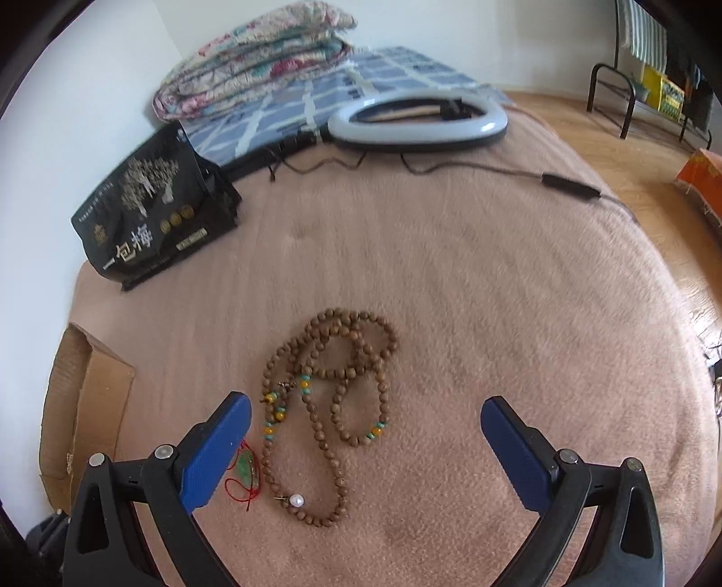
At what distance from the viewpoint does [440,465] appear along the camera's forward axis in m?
0.14

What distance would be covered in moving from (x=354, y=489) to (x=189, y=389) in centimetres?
16.3

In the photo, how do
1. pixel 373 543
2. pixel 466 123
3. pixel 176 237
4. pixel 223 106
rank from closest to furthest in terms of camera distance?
pixel 373 543 < pixel 466 123 < pixel 176 237 < pixel 223 106

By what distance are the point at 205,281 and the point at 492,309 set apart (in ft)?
0.90

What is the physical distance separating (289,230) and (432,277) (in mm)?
152

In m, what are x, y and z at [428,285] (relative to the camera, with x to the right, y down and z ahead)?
(0.047, -0.020, 0.198)

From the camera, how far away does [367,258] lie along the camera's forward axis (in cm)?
22.3

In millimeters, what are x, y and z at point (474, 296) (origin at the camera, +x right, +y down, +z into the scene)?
(78, -12, 186)

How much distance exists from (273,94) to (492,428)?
1010 mm

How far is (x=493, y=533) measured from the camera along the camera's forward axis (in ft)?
0.37

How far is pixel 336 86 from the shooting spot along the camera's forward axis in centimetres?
55.4

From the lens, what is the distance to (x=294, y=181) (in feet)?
1.01

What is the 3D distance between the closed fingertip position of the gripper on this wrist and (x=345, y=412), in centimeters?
4.8

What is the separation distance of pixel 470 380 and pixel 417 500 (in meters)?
0.08

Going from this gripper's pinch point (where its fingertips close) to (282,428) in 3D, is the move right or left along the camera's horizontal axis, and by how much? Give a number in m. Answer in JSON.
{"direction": "left", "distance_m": 0.056}

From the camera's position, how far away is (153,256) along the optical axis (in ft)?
0.90

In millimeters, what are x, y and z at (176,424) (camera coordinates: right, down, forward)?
(-163, 97, 188)

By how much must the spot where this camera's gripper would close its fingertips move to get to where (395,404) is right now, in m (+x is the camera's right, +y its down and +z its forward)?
(0.019, 0.020, 0.035)

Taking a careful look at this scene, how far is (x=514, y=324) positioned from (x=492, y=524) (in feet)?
0.43

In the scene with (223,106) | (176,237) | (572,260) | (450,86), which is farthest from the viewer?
(223,106)

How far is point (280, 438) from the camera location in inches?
6.62

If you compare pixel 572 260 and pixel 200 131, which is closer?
pixel 572 260

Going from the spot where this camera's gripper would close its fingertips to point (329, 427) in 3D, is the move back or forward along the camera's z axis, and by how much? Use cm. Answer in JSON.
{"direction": "forward", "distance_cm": 3.6}

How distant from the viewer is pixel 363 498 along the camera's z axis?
0.459 feet

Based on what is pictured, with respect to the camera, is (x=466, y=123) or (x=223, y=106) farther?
(x=223, y=106)

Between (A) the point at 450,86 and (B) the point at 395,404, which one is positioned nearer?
(B) the point at 395,404

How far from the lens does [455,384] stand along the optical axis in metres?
0.16
